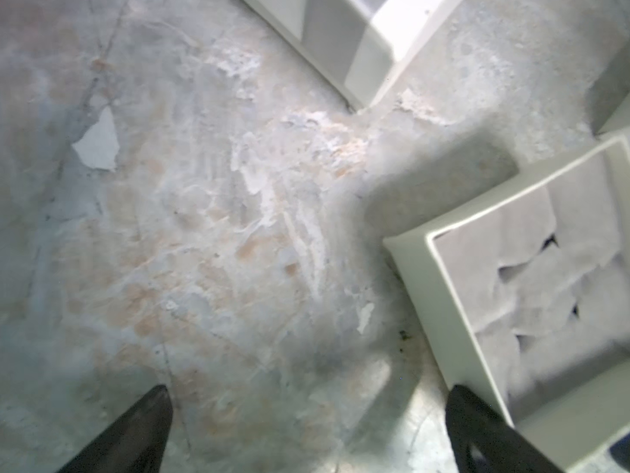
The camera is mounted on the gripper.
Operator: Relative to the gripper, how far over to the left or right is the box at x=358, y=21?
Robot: Right 1.3 cm
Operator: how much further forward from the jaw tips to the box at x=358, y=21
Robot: Roughly 3.1 cm
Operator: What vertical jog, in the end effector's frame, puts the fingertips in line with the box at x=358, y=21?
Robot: Up 10.0 cm
